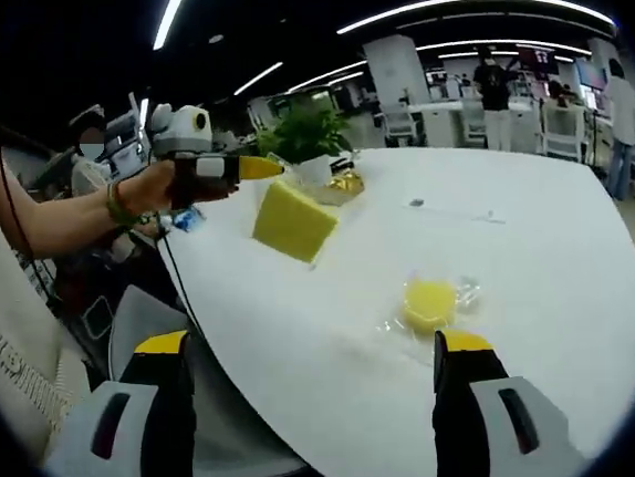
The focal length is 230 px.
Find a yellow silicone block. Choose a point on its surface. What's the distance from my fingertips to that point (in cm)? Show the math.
Where the fingertips would meet: pixel (332, 328), depth ≈ 12.8 cm
Yellow silicone block: pixel (292, 225), depth ≈ 26.5 cm
Forward = object depth - fingertip depth = 26.5 - 12.8 = 13.7 cm
Right of the fingertips ≈ -3.4 cm
Down from the fingertips ≈ -6.4 cm
Straight-line distance = √(forward² + right² + down²) = √(13.7² + (-3.4)² + (-6.4)²) = 15.5 cm
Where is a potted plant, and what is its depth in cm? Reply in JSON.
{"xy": [306, 136], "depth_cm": 79.9}
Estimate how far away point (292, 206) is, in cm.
26.0
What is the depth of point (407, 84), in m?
4.24
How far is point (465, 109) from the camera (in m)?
2.23
